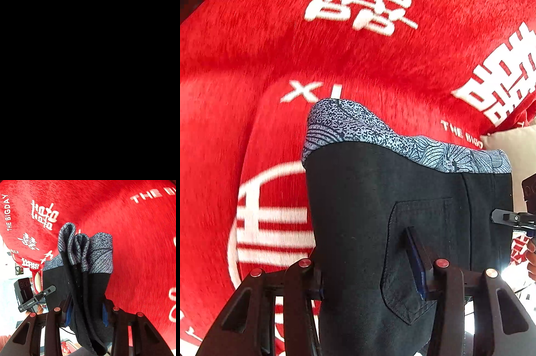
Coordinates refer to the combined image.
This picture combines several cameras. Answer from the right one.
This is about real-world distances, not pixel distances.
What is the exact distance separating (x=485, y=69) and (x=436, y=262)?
0.41 meters

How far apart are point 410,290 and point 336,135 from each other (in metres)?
0.11

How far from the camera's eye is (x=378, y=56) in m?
0.23

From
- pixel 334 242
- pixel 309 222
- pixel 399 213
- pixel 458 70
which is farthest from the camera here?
pixel 458 70

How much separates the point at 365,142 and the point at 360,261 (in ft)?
0.22

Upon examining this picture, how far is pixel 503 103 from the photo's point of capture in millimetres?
339

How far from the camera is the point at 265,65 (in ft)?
0.70

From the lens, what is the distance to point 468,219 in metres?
0.15

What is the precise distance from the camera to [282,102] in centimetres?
23.7

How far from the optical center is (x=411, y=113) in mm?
323

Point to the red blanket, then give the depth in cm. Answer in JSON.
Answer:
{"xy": [400, 60], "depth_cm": 24.0}

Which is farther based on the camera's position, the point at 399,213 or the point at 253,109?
the point at 253,109

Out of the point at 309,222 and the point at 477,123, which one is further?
the point at 477,123

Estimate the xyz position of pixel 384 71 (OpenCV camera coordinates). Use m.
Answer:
(0.045, -0.204, 0.274)

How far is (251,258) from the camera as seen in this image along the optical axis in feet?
0.53

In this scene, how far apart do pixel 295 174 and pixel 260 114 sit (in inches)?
5.07

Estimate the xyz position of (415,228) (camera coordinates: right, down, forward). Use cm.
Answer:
(4.0, 3.5, 11.0)

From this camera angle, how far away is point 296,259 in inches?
6.91
